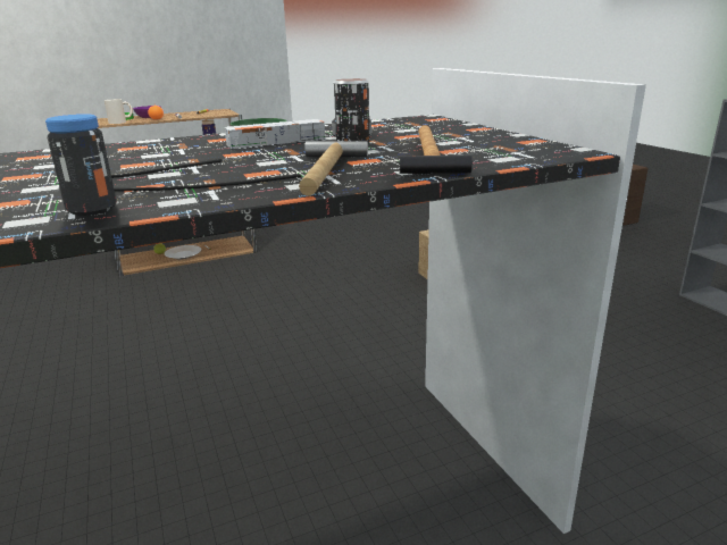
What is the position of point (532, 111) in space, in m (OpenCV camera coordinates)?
(0.341, -0.325, 1.116)

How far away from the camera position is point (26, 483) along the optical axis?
1465 millimetres

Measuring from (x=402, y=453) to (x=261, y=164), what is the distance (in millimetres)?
947

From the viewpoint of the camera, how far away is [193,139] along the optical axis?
47.22 inches

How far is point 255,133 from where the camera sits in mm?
1087

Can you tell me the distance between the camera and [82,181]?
0.672m

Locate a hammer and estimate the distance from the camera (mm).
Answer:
(433, 159), 838 mm

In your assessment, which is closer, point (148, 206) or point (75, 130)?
point (75, 130)

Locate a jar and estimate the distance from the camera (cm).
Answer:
(81, 164), 66.5 cm

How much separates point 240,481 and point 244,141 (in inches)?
35.12

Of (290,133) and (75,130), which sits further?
(290,133)

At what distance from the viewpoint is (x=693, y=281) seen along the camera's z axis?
2.379 m

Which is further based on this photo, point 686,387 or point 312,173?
point 686,387

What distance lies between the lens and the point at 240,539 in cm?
128.2

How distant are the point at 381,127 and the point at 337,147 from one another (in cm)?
35.9

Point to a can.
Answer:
(352, 109)

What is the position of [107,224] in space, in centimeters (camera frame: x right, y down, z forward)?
(-30.6, -5.8, 65.9)

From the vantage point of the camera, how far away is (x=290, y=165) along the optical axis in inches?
36.74

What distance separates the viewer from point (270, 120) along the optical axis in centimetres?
126.3

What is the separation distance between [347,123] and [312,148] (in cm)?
10.5
